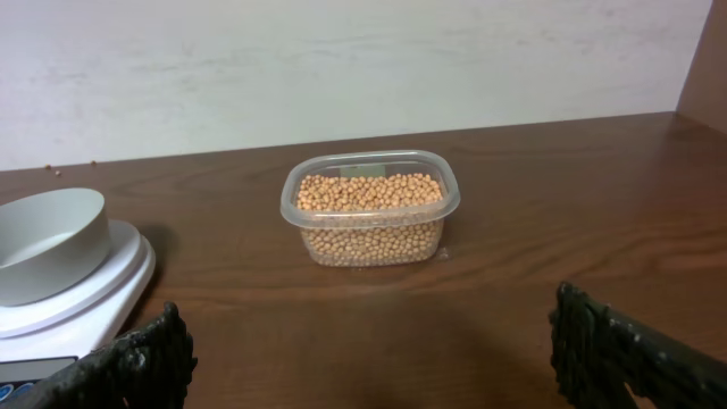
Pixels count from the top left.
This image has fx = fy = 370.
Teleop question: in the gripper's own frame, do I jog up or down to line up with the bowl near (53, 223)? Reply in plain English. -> For pointing at the bowl near (53, 223), the required vertical shift in the end effector's frame is down.
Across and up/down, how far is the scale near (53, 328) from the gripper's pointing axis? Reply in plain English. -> To center the scale near (53, 328) on the tool axis, the gripper moves 240 millimeters left and 137 millimeters down.
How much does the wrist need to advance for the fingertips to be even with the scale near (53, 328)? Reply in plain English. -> The approach-axis offset between the TCP and the scale near (53, 328) is 145 millimeters.
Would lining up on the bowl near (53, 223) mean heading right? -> no
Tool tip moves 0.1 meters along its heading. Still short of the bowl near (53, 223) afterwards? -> yes
